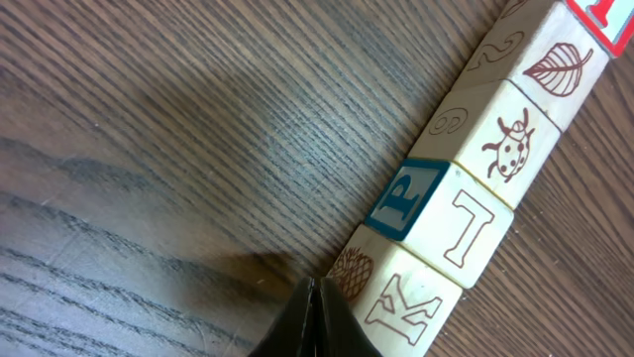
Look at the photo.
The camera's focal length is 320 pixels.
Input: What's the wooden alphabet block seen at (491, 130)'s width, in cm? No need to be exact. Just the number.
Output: 4
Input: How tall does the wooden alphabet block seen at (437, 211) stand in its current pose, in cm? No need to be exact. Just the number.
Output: 3
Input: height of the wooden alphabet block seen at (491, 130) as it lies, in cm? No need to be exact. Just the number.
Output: 3
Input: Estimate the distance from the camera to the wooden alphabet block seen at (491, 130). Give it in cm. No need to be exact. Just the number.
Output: 10
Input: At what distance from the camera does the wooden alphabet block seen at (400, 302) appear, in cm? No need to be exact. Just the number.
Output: 9
